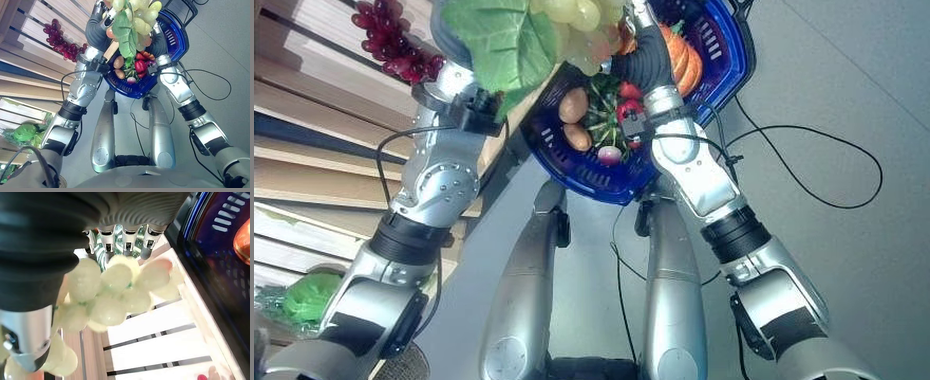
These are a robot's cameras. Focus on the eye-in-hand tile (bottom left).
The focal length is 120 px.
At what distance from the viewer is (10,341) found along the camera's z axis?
0.187 ft

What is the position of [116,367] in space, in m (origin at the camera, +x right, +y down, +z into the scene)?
(-0.009, 0.250, 0.408)

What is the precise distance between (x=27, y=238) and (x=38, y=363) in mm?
73

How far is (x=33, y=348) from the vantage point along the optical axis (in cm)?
6.5

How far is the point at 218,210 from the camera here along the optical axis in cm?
27.7

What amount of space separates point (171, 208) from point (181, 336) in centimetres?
33.8

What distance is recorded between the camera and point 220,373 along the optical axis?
0.247 meters

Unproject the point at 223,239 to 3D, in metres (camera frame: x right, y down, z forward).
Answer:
(0.275, -0.136, 0.324)

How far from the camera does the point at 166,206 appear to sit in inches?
2.83

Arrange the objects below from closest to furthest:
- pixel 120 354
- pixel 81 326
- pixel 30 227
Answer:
pixel 30 227 < pixel 81 326 < pixel 120 354

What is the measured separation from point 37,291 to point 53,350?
0.211 feet

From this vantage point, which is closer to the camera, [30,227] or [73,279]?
[30,227]

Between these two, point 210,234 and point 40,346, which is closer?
point 40,346

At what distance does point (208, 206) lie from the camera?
262 millimetres

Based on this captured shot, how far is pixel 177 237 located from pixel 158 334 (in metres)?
0.273

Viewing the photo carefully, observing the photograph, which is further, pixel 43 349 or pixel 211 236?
pixel 211 236

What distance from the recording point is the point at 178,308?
35.2cm

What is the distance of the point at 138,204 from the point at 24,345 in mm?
95

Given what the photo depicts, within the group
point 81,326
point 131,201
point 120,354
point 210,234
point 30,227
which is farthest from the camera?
point 120,354

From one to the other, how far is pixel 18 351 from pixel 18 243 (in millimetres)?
53

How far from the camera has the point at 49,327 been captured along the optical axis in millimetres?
67

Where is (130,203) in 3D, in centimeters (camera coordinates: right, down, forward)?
(0.6, -4.7, 6.7)
